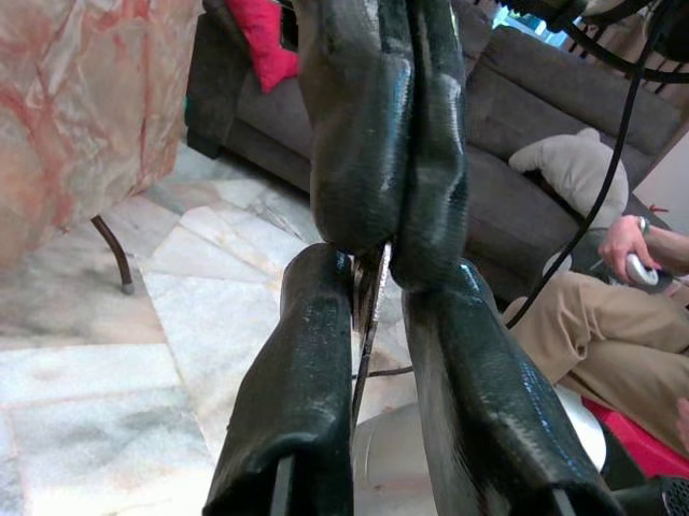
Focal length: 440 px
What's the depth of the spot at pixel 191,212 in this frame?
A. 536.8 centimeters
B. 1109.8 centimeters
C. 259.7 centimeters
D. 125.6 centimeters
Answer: D
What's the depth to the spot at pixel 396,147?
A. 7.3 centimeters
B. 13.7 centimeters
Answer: A
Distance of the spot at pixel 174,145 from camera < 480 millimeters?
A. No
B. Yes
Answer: A
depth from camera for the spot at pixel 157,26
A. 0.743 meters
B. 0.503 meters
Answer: A
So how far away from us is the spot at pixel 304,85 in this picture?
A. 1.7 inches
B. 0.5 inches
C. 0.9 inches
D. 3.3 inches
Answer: D
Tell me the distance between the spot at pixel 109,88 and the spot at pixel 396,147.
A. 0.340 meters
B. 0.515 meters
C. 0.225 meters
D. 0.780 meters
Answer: D
